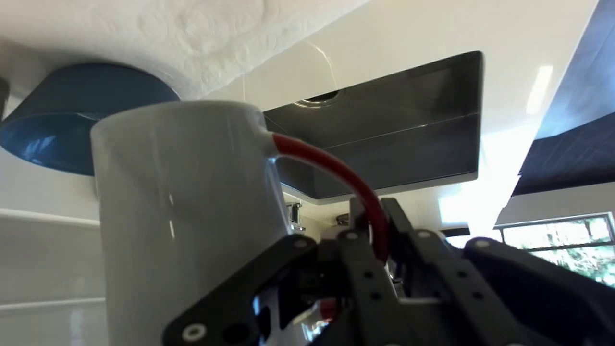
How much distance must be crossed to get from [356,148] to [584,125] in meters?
2.582

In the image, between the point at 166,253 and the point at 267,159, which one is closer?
the point at 166,253

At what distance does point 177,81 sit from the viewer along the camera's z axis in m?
0.350

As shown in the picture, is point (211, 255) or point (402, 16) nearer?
point (211, 255)

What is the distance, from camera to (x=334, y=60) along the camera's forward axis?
334 millimetres

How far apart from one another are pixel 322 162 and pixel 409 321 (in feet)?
0.253

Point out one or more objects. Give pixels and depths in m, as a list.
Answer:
- mug (187, 201): 0.125 m

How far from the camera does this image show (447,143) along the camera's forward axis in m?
0.858

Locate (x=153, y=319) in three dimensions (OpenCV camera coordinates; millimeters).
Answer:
(-53, 49, 120)

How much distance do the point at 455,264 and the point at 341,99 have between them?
0.664 m

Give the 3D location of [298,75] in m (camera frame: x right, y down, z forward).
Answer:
(-0.011, -0.100, 0.354)

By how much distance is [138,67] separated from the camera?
323mm

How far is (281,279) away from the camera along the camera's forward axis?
10.4 centimetres

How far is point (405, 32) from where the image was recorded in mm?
305

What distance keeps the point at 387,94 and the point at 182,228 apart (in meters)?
0.668

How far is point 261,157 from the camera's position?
0.471 ft

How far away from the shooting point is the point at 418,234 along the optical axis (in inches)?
5.02

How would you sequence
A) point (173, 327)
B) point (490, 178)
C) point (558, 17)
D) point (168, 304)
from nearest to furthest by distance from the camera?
point (173, 327) → point (168, 304) → point (558, 17) → point (490, 178)
